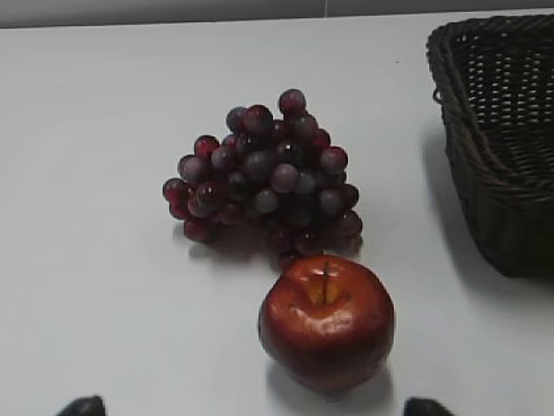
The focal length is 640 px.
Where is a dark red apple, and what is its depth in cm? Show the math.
Position in the image: (326, 323)
Opposite edges: (276, 283), (385, 363)
Span in pixels = sqrt((385 - 276)**2 + (363 - 283)**2) = 135 px
Real span ~ 7.4 cm
Depth = focal length * real span / span in pixels = 640 * 7.4 / 135 = 35.1 cm
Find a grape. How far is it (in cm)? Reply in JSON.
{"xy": [267, 179], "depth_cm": 43.4}
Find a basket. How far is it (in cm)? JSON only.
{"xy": [553, 148], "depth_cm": 50.7}
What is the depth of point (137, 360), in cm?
41.0
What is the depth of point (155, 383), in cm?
39.8
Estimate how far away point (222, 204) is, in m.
0.45
